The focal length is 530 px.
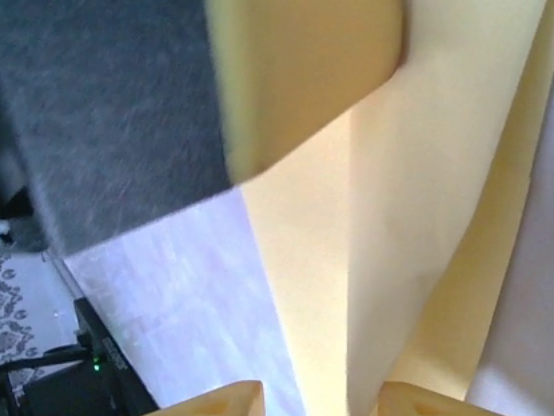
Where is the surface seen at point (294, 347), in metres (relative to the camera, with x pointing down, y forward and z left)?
(0.042, 0.160, -0.005)

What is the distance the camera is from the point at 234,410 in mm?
78

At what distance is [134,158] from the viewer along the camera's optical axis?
0.079 meters

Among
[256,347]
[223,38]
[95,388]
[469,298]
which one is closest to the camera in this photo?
[223,38]

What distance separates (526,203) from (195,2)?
58 mm

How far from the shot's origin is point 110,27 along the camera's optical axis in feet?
0.225

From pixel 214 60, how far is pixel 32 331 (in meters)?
0.721

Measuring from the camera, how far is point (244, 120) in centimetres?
7.6

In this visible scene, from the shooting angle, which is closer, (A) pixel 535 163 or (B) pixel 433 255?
(A) pixel 535 163

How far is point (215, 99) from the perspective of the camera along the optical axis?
0.074 meters

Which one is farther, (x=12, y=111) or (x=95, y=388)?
(x=95, y=388)

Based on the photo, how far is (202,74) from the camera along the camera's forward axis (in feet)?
0.236

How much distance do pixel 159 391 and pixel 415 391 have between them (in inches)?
11.21

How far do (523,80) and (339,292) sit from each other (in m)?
0.071

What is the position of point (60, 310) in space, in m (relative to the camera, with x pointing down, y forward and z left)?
(0.125, 0.662, 0.263)

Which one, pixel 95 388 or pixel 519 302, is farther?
pixel 95 388

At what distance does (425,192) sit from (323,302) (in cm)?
5.2

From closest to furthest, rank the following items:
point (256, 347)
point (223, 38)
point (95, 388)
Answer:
point (223, 38) < point (256, 347) < point (95, 388)

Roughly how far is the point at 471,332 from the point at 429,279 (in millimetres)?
13

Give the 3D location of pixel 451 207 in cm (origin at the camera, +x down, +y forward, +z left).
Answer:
(0.0, 9.3, -3.2)

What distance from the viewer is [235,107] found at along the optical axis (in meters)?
0.075

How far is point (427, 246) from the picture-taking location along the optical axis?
0.100 m

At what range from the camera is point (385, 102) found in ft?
0.332
